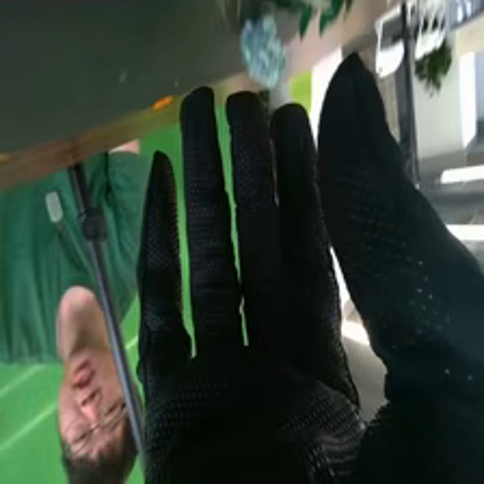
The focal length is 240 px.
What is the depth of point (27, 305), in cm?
57.9
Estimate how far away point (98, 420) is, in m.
0.585
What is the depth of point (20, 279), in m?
0.575
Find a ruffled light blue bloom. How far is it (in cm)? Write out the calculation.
Location: (264, 55)
Edge pixels: (246, 57), (283, 48)
Size in the image = sqrt((283 - 246)**2 + (57 - 48)**2) = 38 px
True size ~ 3.1 cm
Distance from the camera = focal length * true size / size in the image = 240 * 3.1 / 38 = 19.6 cm
